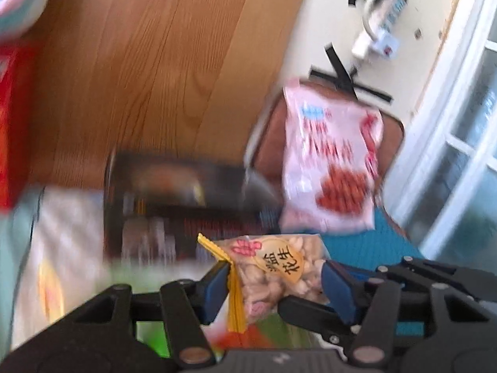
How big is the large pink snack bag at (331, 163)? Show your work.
Real size ≈ 21.8 cm
Edges: (329, 231), (333, 100)
Apparent size = √((333 − 329)² + (231 − 100)²) = 131 px
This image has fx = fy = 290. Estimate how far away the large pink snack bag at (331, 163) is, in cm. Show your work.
Depth = focal length × real size / apparent size = 290 × 21.8 / 131 = 48.3 cm
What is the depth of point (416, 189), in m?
0.70
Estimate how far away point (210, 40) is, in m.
0.36
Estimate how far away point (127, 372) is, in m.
0.05
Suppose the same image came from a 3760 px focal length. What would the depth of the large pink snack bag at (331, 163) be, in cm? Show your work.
Depth = focal length × real size / apparent size = 3760 × 21.8 / 131 = 625.7 cm
